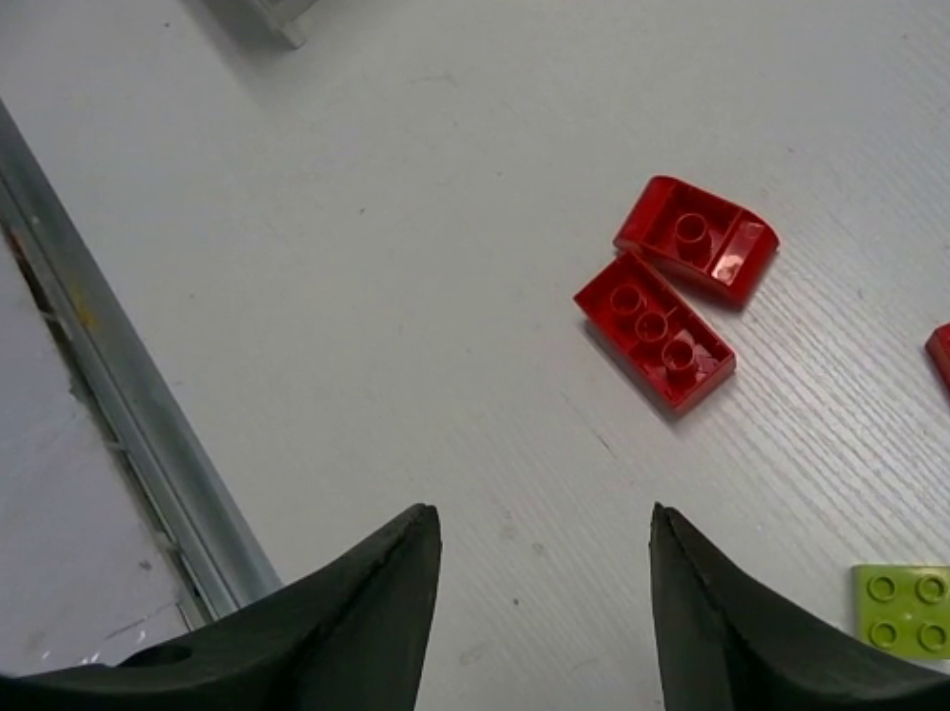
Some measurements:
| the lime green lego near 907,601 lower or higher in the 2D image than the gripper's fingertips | lower |
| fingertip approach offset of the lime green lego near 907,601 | 4.0 cm |
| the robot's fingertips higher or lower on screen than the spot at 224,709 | higher |
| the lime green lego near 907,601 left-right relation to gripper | right |
